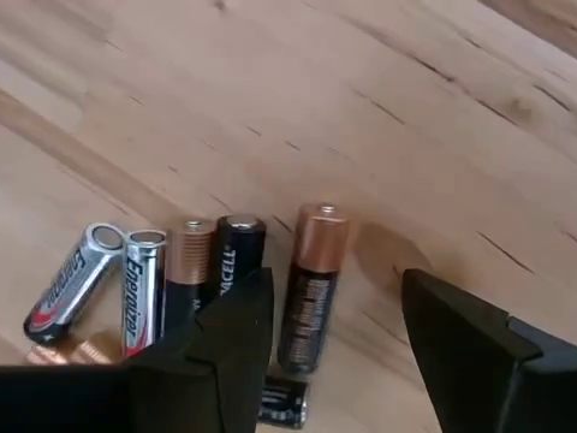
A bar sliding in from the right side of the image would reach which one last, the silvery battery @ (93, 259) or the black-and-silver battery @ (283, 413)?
the silvery battery
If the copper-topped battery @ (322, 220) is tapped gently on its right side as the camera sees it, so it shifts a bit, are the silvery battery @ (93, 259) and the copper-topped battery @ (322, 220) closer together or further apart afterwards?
closer together
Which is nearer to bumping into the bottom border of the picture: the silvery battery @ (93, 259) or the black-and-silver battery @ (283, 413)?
the black-and-silver battery
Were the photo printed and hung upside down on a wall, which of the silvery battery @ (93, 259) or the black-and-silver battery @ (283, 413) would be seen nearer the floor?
the silvery battery
